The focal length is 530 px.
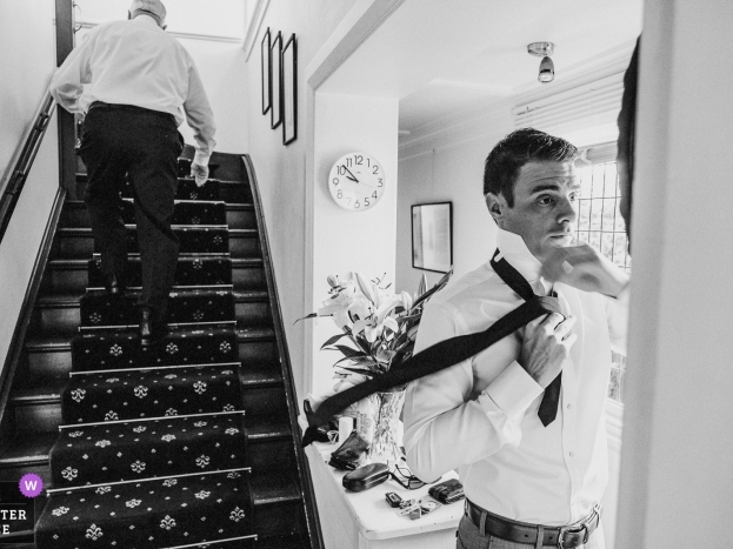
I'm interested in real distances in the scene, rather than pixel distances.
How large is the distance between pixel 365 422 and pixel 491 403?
1.29m

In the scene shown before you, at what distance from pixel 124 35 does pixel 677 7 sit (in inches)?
116

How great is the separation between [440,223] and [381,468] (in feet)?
12.1

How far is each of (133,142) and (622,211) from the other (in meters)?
2.64

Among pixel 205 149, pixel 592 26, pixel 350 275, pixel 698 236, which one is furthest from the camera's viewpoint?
pixel 205 149

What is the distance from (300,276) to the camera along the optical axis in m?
2.81

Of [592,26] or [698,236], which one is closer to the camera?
[698,236]

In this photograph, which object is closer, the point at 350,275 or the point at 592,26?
the point at 350,275

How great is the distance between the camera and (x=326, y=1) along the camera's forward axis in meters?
2.35

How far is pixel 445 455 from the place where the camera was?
3.41ft

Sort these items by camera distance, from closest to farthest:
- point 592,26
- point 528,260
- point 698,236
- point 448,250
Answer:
point 698,236, point 528,260, point 592,26, point 448,250

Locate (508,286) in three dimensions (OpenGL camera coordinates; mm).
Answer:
(301, -25, -1127)

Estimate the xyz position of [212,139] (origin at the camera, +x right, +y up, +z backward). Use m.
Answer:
(-0.94, 0.83, -3.26)

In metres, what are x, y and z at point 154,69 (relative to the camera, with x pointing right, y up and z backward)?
(-1.09, 1.05, -2.74)

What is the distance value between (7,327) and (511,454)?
258cm

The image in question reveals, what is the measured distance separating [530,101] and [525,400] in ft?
10.9

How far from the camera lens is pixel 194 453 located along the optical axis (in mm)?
2685

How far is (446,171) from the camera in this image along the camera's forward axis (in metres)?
5.29

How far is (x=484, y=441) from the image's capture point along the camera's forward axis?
1014 mm

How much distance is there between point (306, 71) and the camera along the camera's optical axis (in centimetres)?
266

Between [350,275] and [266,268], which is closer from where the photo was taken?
[350,275]

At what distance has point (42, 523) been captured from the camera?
2290 millimetres

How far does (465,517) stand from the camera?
1240mm
